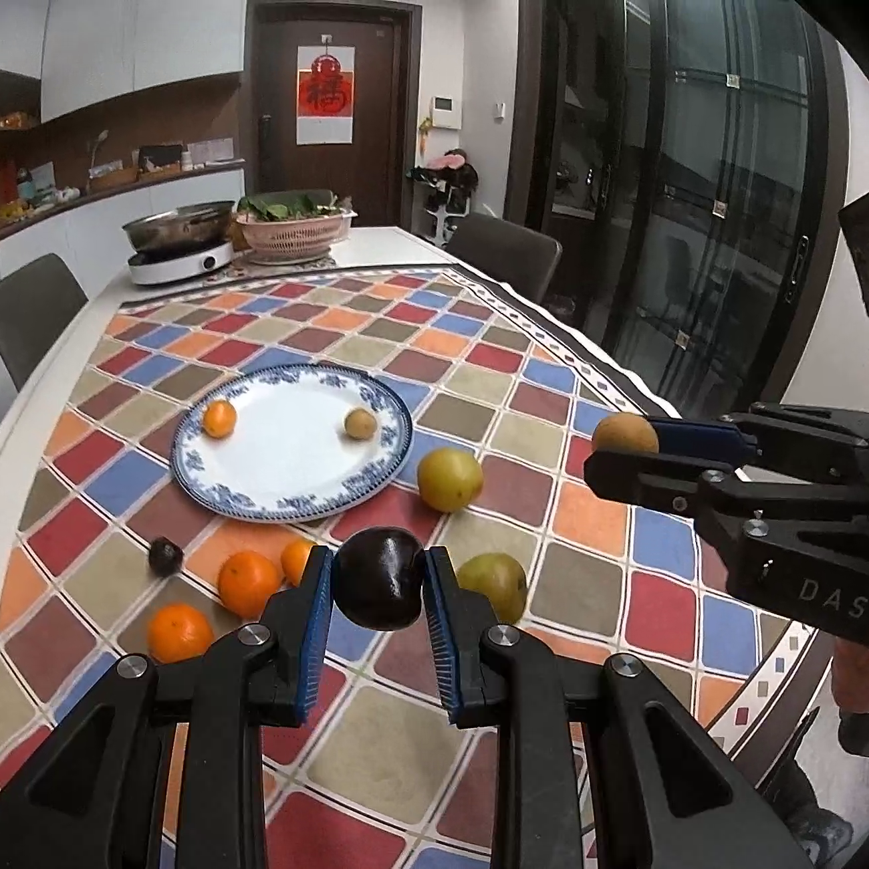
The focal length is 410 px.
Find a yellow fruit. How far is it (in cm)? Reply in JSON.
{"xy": [447, 474], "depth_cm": 28.4}
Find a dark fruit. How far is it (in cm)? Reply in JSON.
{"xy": [376, 577], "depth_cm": 10.8}
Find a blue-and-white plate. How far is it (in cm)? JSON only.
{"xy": [287, 462], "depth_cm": 34.3}
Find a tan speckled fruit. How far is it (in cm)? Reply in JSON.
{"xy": [622, 430], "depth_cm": 12.8}
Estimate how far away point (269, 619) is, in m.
0.088
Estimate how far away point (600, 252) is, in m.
1.403
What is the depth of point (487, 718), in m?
0.067
